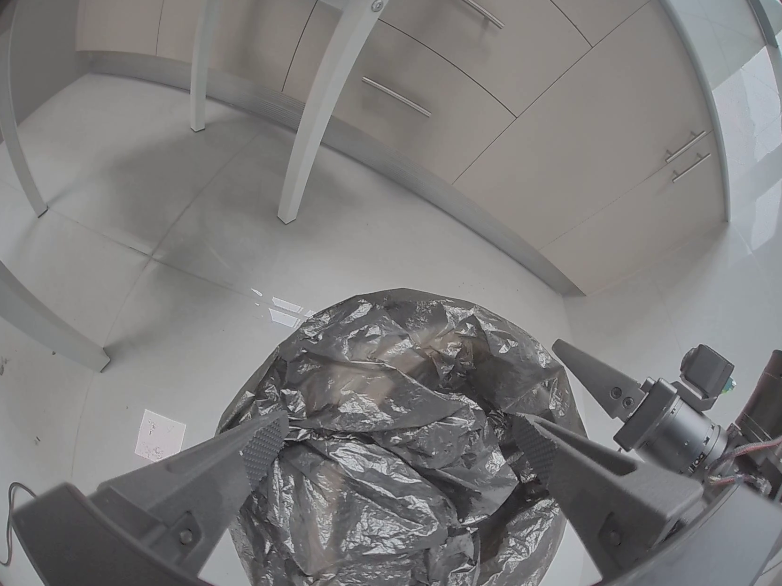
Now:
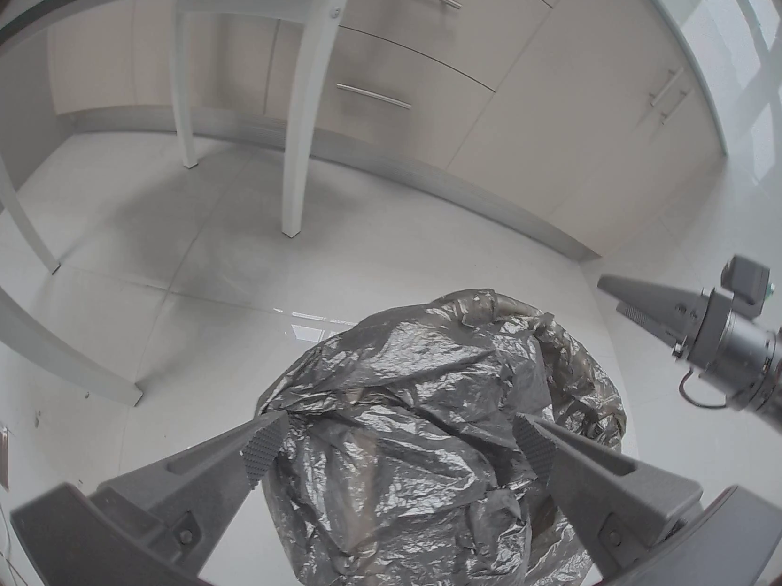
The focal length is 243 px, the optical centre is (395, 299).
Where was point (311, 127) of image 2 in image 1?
[327, 116]
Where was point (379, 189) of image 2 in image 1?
[382, 189]
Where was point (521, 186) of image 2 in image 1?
[522, 214]
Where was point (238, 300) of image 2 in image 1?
[221, 278]
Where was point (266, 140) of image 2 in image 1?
[278, 117]
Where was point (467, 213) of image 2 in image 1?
[464, 229]
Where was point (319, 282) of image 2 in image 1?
[305, 274]
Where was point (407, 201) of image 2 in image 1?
[408, 206]
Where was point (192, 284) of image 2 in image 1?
[176, 253]
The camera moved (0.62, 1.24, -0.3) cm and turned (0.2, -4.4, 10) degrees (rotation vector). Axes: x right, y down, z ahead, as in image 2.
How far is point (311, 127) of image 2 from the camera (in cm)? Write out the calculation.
Same point in image 1: (327, 116)
Lens distortion: too large to triangulate
Depth: about 27.1 cm
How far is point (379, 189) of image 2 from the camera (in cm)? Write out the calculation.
Same point in image 1: (382, 189)
Lens distortion: small
With the camera's turn undone = (382, 189) rotated by (-0.2, 4.4, -10) degrees = (382, 193)
Disparity in y = 193 - 189 = 4 px, too small to triangulate
Depth: about 61.6 cm
